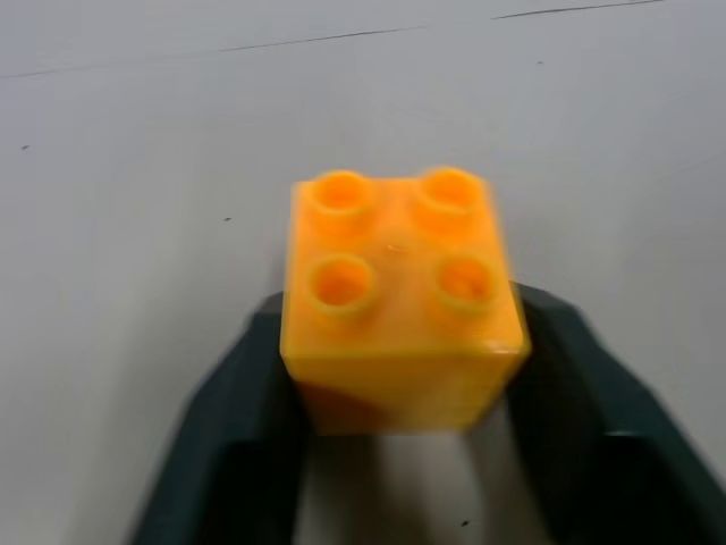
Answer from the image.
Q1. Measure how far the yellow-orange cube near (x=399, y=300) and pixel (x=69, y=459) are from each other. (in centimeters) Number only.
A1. 7.2

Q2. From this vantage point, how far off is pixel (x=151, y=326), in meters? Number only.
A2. 0.102

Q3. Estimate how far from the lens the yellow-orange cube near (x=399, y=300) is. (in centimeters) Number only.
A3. 6.8

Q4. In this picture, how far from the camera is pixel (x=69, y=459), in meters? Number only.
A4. 0.085

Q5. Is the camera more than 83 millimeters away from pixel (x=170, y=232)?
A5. Yep.

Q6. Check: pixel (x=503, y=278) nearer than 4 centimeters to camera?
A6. Nope.

